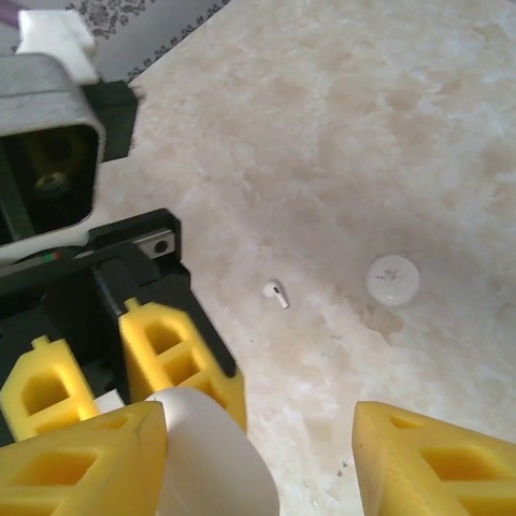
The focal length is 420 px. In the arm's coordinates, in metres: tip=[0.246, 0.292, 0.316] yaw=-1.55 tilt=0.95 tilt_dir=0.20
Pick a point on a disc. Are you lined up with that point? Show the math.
Disc: pixel (392, 280)
Spot straight below the gripper: (345, 465)
Error right in the image ≈ 0.059 m
Error up in the image ≈ 0.155 m
Image right, in the arm's axes = (cos(yaw), sin(yaw)) = (cos(-1.55), sin(-1.55)) = (0.021, -1.000)
Image up, in the arm's axes = (-sin(yaw), cos(yaw)) = (1.000, 0.021)
Move = error right * image right + error up * image up = 0.059 * (0.021, -1.000) + 0.155 * (1.000, 0.021) = (0.156, -0.056) m
Goal = tip + move = (0.246, 0.292) + (0.156, -0.056) = (0.402, 0.236) m
Length of the move = sqrt(0.156^2 + (-0.056)^2) = 0.166 m
Lined up (within 0.02 m)? 0.166 >= 0.02, so no
